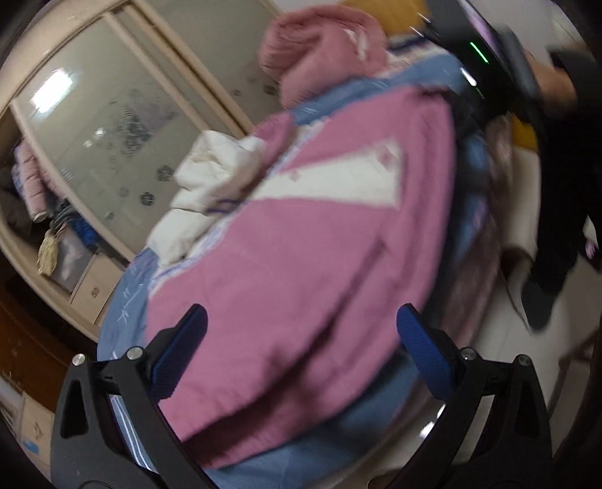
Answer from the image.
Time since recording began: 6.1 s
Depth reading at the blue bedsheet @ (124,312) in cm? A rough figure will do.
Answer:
about 46 centimetres
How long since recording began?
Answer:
6.1 s
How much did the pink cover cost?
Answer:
I can't tell the pink cover's price from a photo.
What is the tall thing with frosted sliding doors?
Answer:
It is a wardrobe.
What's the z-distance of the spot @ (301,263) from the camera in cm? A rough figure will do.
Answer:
about 19 centimetres
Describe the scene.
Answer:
A bedroom is seen at a tilt, with a large pink cover spread over a bed with blue bedding. A wardrobe with frosted doors and open shelves stands behind it. Someone in dark clothing is at the right, near a black device with a green light.
